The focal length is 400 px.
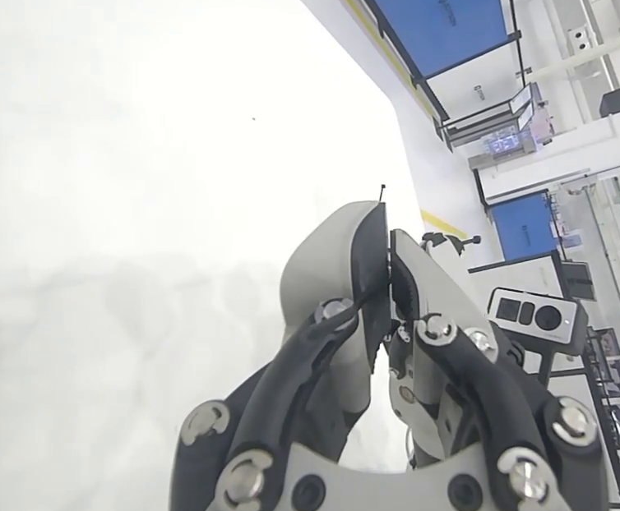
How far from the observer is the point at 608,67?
128.16 inches

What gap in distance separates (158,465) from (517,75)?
366.8 cm

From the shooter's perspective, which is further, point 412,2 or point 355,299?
point 412,2

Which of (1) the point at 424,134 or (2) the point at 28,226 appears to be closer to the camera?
(2) the point at 28,226

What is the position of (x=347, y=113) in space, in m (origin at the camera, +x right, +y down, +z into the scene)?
(0.052, -0.196, 0.498)

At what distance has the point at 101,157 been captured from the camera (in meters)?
0.221

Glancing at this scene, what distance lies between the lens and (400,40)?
8.447ft

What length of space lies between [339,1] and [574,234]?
11.729ft

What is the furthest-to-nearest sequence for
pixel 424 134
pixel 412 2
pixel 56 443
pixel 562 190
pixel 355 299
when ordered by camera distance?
pixel 562 190, pixel 424 134, pixel 412 2, pixel 56 443, pixel 355 299

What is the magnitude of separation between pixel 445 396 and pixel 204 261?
0.664ft

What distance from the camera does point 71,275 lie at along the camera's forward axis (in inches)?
7.79

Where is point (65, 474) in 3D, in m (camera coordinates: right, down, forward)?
(-0.097, 0.088, 0.178)

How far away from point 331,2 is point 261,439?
98.21 inches

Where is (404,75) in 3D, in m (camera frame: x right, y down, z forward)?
(0.776, -1.481, 2.861)

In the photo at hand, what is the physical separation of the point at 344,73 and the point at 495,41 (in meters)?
2.763

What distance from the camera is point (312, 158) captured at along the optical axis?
15.75 inches

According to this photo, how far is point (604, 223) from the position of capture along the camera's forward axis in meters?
3.749

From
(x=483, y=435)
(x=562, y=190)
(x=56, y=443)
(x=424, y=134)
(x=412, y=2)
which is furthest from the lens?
(x=562, y=190)

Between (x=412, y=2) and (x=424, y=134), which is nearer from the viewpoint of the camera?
(x=412, y=2)

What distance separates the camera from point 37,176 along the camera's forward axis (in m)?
0.195

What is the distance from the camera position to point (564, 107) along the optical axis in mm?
3472

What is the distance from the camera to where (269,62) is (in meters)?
0.371

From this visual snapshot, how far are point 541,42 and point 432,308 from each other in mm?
4719
